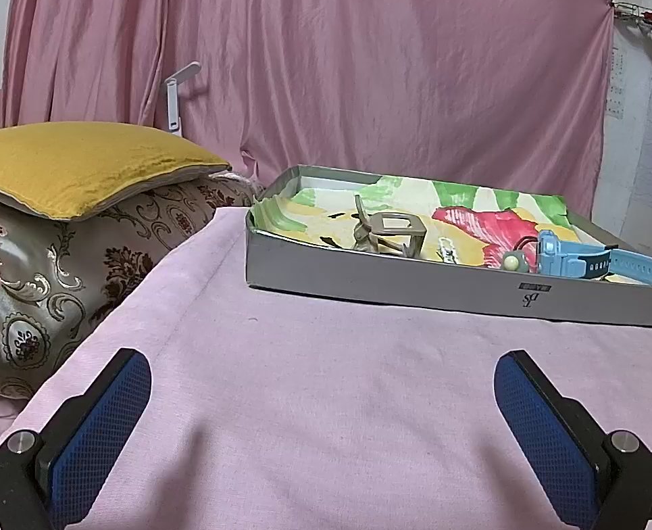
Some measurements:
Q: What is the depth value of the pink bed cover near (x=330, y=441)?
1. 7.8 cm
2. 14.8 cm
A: 2. 14.8 cm
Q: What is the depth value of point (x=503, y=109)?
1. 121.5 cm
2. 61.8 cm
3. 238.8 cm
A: 1. 121.5 cm
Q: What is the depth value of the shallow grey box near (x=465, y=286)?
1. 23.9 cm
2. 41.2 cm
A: 1. 23.9 cm
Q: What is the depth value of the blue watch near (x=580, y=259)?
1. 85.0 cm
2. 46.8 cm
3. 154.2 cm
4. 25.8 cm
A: 4. 25.8 cm
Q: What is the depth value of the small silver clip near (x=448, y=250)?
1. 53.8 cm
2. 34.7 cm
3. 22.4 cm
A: 2. 34.7 cm
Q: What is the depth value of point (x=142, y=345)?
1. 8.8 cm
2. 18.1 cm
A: 2. 18.1 cm
